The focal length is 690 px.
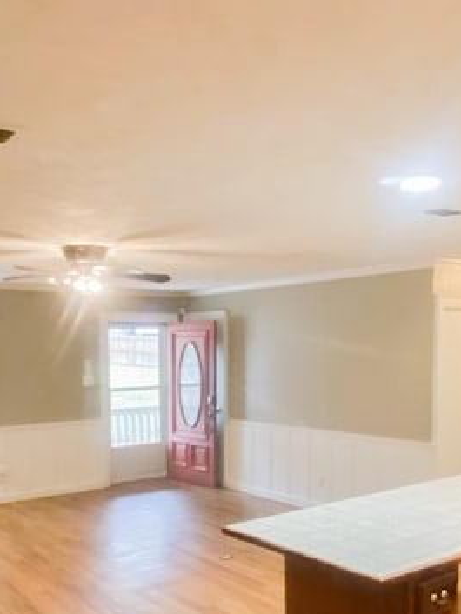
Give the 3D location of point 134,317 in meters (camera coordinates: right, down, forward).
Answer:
(-1.15, 0.16, 8.24)

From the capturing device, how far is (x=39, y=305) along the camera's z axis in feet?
24.6

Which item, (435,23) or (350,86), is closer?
(435,23)

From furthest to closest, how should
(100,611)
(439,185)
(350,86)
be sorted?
(100,611)
(439,185)
(350,86)

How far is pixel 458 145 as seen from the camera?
2.65 meters

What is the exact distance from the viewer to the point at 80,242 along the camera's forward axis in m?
4.43

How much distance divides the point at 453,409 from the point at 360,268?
1471 millimetres

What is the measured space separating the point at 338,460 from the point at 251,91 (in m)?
5.17

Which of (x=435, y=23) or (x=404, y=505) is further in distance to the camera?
(x=404, y=505)

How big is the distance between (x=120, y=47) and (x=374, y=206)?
2146 millimetres

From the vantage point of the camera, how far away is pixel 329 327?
6881 millimetres

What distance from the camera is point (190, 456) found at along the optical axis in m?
8.17

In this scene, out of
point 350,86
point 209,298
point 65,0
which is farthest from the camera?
point 209,298

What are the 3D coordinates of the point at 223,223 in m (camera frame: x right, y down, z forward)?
(-0.05, -0.43, 3.99)

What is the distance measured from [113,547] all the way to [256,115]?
4.24 metres

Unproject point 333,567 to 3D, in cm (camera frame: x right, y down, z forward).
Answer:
(38, 95, 240)

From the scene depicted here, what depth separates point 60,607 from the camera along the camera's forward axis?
4078mm

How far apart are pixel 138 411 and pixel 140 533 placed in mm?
2811

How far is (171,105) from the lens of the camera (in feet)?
6.98

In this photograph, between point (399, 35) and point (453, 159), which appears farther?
point (453, 159)

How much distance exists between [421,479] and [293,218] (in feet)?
10.3

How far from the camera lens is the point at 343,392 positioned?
22.0 ft

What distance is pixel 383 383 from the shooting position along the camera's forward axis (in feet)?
20.8
